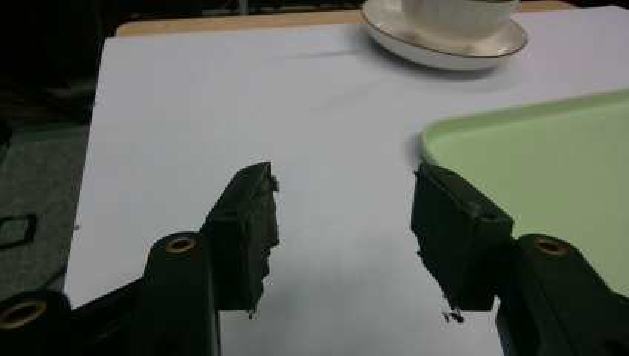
- Can you tell how far the surface at (180, 208) is from the camera? Tell me briefly.
- Close to 0.194 m.
- What's the camera's distance to the surface at (278, 159)? Tell me briefly.
- Roughly 0.230 m from the viewpoint.
- Find out if the surface at (503, 205) is farther than 0.09 m from the camera
- yes
